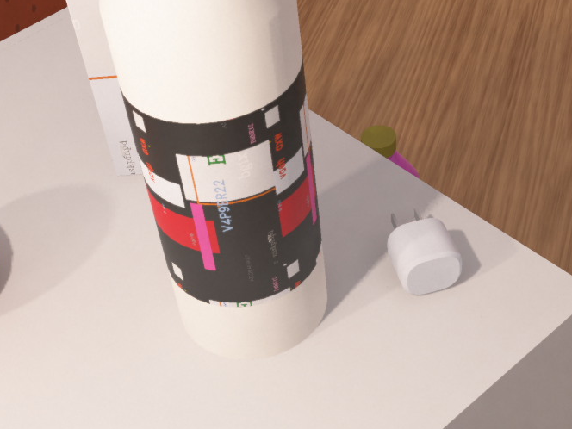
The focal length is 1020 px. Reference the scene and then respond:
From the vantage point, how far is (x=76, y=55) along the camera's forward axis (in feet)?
2.281

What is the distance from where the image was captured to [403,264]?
50.3cm

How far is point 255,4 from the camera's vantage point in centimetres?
37.0

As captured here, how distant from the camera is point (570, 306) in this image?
0.502 m

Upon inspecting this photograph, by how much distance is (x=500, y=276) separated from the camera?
1.709 feet

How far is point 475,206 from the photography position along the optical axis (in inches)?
40.85

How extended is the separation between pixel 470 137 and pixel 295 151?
716 millimetres

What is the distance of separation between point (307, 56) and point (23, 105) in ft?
2.060

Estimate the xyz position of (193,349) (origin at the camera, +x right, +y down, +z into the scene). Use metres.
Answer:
(-0.046, 0.067, 0.506)

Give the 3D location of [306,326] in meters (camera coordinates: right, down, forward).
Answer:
(0.010, 0.054, 0.499)

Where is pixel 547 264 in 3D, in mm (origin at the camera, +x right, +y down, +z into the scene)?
(133, 26, 523)

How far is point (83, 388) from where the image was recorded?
496 mm

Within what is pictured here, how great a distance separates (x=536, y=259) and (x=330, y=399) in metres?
0.134

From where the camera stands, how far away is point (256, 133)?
1.323 ft

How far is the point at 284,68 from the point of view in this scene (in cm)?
39.6

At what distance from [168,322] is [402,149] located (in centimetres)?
63.0
